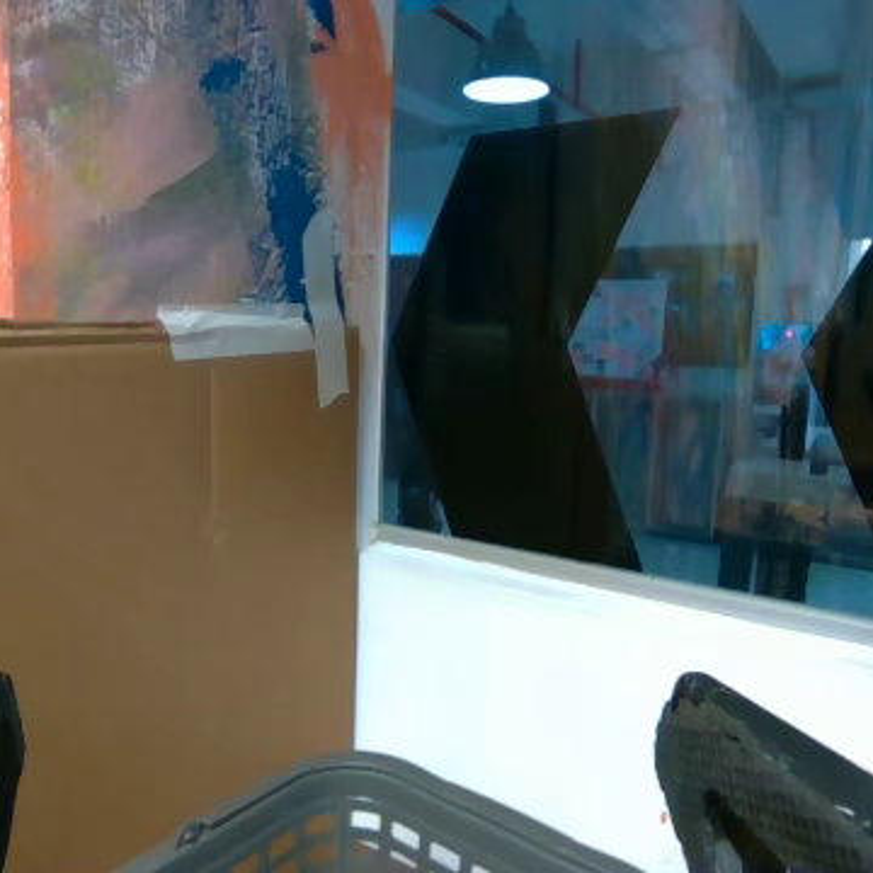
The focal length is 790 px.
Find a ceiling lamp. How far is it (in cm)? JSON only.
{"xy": [505, 86], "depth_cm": 79.1}
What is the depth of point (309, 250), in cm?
78.2
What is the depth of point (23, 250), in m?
0.55
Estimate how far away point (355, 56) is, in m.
0.81
